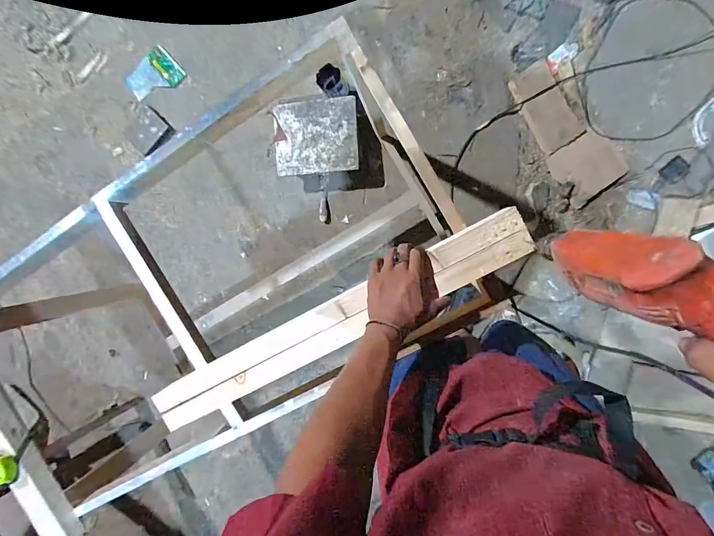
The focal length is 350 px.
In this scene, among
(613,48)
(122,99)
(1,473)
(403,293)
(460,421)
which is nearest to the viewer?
(460,421)

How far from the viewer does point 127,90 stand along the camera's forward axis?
60.80 inches

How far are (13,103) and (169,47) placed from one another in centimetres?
86.0

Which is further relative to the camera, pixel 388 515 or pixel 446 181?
pixel 446 181

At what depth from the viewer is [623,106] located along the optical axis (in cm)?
121.9

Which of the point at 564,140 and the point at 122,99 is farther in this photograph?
the point at 122,99

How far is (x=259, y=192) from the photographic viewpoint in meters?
1.420

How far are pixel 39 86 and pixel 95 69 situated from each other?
0.959 ft

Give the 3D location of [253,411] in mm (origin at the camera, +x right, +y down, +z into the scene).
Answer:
(-215, 298, 719)

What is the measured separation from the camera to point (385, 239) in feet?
4.380

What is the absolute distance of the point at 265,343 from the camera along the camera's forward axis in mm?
742

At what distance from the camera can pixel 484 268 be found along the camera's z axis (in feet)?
1.746

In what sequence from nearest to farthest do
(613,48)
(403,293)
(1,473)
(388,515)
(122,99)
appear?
(388,515) → (403,293) → (1,473) → (613,48) → (122,99)

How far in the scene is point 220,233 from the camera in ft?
5.133

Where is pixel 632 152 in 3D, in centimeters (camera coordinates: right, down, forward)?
(98.2, -41.1, 123.9)

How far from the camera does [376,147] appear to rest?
130.3cm

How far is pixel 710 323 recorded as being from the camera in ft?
0.744

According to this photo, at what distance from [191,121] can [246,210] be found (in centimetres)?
45.2

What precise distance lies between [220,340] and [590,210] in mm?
1540

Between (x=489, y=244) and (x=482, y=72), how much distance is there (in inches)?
40.22

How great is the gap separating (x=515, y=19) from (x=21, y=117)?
215.6 centimetres

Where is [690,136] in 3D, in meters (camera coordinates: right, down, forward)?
(1.143, -0.449, 1.190)
